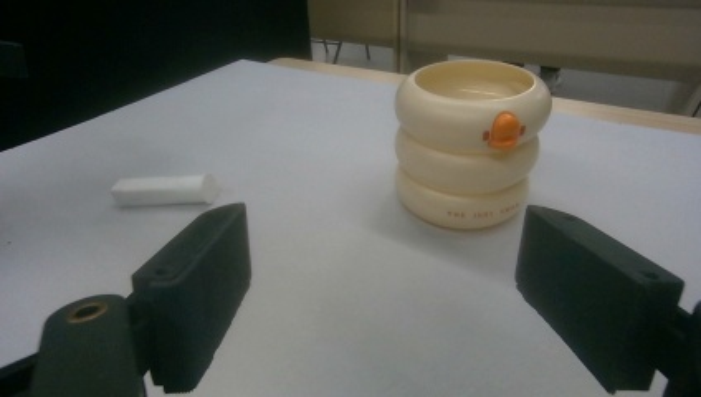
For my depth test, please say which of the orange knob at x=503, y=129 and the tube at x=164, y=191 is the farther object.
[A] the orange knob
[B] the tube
B
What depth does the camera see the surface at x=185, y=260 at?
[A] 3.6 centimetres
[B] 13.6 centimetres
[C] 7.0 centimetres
C
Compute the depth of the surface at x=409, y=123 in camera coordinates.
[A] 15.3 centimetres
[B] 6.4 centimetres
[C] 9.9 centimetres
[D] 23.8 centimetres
D
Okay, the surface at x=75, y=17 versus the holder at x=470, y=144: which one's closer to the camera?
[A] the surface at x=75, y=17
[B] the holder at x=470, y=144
B
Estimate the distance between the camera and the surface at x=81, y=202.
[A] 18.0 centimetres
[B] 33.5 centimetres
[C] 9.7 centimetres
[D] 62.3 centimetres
B
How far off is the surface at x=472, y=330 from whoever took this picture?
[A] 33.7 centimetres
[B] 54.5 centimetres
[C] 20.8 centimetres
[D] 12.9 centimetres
C
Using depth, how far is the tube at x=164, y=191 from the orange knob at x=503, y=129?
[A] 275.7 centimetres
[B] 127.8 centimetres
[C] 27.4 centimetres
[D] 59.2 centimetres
C
